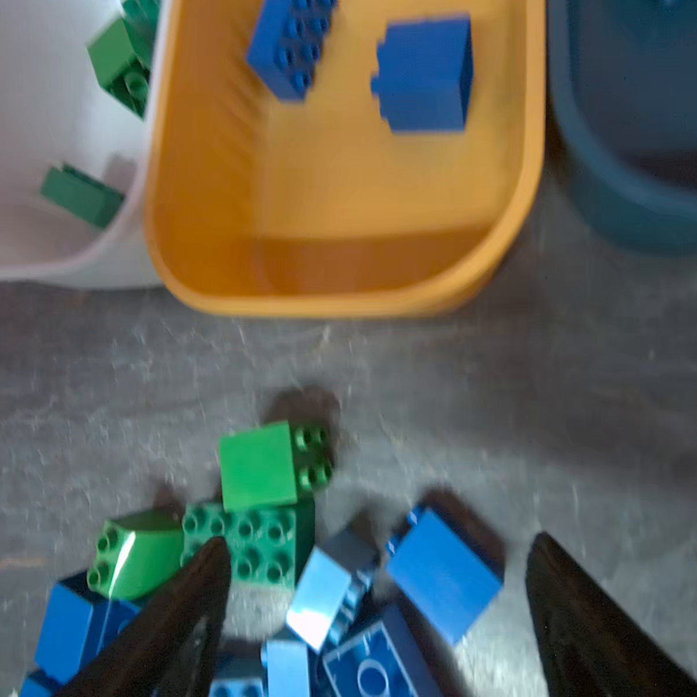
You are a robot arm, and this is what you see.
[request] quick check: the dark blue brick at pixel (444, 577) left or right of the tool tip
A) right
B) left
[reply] A
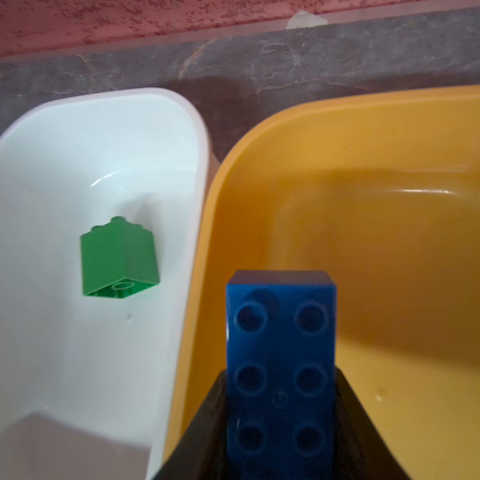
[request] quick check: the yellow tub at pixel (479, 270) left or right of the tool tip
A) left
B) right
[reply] B
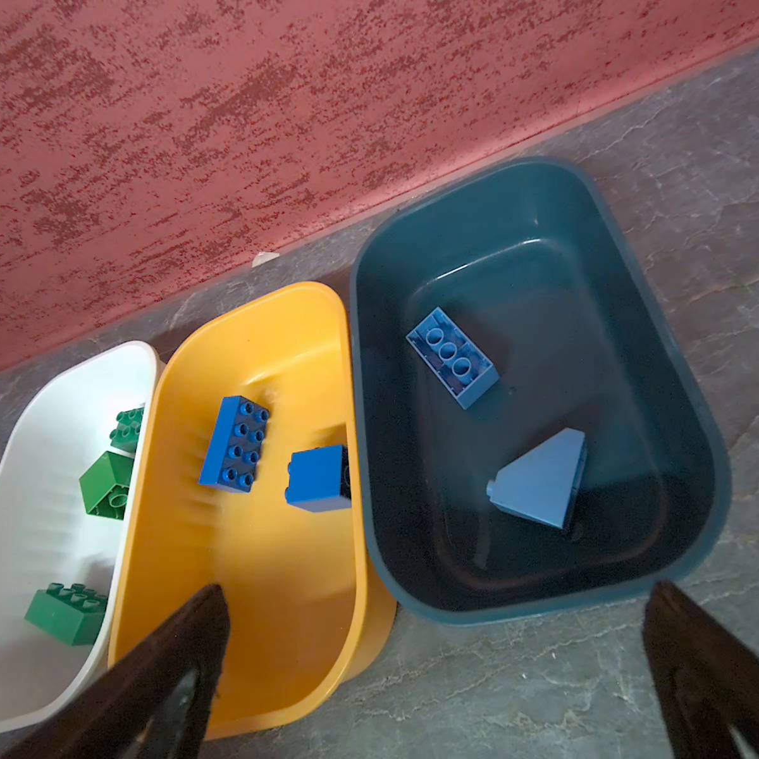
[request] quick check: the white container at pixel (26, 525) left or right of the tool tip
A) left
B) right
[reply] A
